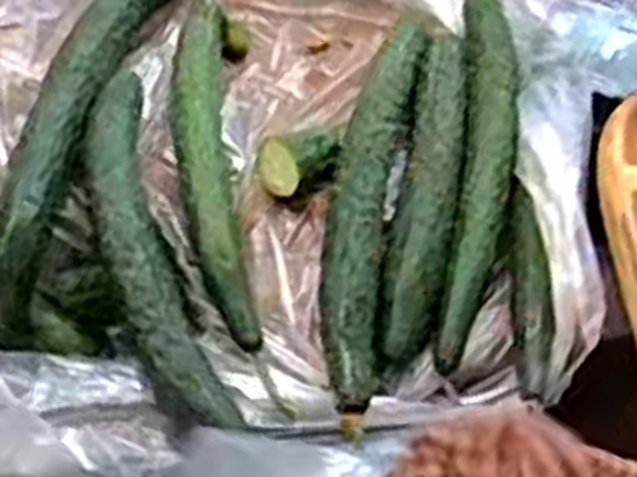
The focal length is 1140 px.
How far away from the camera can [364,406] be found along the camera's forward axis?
631mm

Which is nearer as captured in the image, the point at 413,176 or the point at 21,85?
the point at 413,176

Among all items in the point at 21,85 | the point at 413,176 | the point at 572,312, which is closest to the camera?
the point at 572,312

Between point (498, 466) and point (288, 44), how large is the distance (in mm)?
557

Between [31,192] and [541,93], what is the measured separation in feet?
1.032

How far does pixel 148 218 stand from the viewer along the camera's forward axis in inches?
26.80

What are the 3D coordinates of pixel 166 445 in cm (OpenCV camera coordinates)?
(-8.2, 11.1, 62.6)

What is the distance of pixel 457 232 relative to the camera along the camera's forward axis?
68.5 cm

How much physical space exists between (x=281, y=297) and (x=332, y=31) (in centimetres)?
22.8

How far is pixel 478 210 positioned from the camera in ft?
2.253

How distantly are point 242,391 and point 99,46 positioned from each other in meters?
0.257

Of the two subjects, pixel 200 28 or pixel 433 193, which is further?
pixel 200 28

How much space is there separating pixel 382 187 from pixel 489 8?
6.58 inches

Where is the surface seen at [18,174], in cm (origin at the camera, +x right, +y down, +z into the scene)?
(-17.5, -3.8, 67.2)

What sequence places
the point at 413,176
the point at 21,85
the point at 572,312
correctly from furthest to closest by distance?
the point at 21,85, the point at 413,176, the point at 572,312

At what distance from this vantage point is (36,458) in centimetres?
58.1

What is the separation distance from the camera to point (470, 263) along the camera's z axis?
668 mm

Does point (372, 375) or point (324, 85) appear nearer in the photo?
point (372, 375)

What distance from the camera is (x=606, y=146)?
72.4 cm

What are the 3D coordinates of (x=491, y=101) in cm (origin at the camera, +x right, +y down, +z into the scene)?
(11.2, -8.9, 73.4)

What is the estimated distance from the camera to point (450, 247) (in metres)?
0.678

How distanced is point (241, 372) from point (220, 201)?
103 mm

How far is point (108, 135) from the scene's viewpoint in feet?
2.263
